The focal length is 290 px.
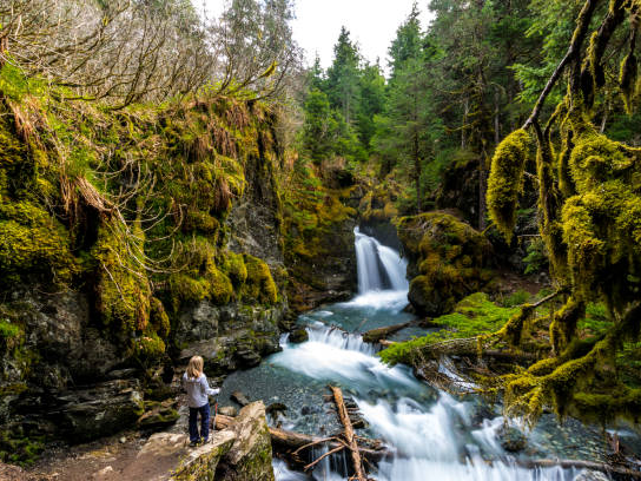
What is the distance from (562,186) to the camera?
2.09 metres

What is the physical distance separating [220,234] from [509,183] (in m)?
7.96

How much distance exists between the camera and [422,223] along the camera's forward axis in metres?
14.4

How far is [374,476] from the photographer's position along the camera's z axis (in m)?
5.07

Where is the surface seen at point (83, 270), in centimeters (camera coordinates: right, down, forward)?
(-377, 48, 481)

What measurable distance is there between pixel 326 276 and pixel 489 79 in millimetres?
13835

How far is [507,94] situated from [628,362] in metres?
16.4

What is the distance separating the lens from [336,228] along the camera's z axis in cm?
1768

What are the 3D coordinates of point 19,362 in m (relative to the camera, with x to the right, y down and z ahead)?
(-4.02, 1.63, 4.08)

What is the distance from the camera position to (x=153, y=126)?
287 inches

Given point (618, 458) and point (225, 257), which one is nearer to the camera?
point (618, 458)

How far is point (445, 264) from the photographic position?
12.9 meters

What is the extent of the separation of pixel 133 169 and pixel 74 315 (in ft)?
10.5

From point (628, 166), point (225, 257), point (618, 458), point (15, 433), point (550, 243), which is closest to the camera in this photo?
point (628, 166)

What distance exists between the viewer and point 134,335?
543 centimetres

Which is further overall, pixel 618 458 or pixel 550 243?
pixel 618 458

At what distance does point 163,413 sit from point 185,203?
182 inches

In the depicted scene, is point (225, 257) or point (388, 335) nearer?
point (225, 257)

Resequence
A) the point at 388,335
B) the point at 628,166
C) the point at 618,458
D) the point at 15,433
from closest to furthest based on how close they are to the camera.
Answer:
the point at 628,166, the point at 15,433, the point at 618,458, the point at 388,335

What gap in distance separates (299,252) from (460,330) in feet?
38.0

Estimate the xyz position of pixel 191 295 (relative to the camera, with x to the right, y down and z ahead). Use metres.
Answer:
(-3.08, 1.32, 7.13)

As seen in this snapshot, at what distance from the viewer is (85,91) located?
6.27m

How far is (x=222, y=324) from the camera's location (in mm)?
8035
